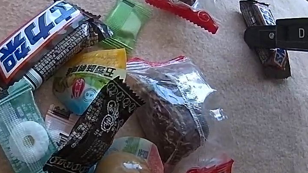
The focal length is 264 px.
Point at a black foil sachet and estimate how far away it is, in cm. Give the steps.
Position in the image: (97, 129)
Opposite edges: (77, 120), (110, 145)
Apparent span = sqrt((110 - 77)^2 + (145 - 120)^2) = 41 px
Actual span: about 1.9 cm
Distance from the camera = focal length * actual span / apparent span = 264 * 1.9 / 41 = 12.2 cm
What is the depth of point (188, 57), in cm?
17.5
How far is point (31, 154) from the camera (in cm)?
11.0
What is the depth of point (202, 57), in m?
0.18
